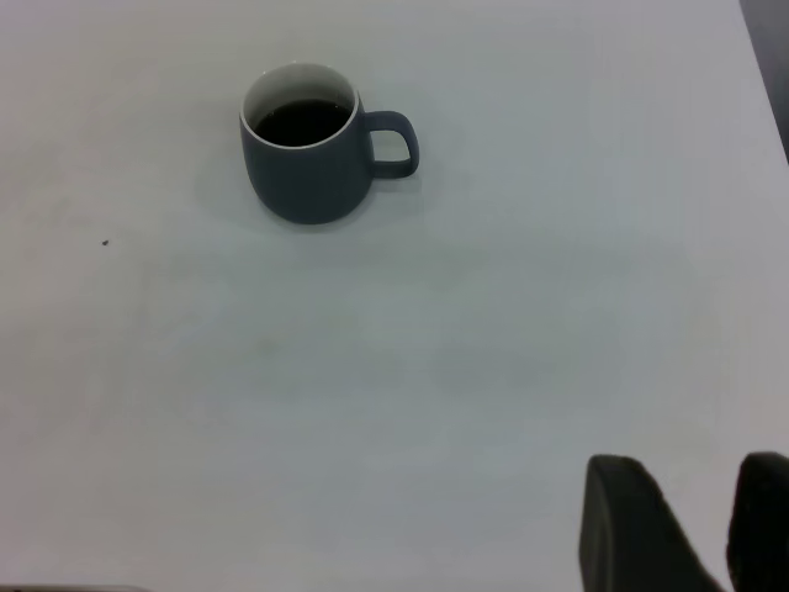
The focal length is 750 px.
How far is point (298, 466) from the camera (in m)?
0.483
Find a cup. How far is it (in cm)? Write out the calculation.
Position in the image: (308, 173)
Endpoints: (277, 68), (361, 202)
Size in the image = √((361 − 277)² + (202 − 68)²) = 158 px
Physical size ≈ 11.4 cm
Depth = focal length × physical size / size in the image = 750 × 11.4 / 158 = 54.1 cm
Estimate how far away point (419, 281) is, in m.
0.550
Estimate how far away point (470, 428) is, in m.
0.493
